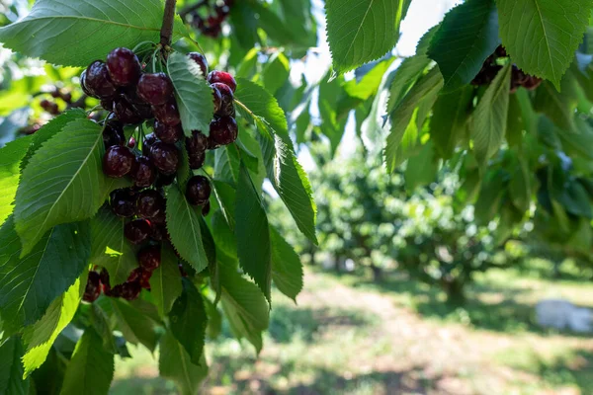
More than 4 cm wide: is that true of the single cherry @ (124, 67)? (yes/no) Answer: No.
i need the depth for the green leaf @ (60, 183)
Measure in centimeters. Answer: Approximately 37.7 cm.
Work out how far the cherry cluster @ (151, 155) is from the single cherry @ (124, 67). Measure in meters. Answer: Approximately 0.059 m.
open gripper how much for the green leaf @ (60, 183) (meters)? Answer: Approximately 0.051 m.
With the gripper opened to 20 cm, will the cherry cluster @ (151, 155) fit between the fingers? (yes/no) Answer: Yes.
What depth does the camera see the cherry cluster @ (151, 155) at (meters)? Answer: Approximately 0.409 m.
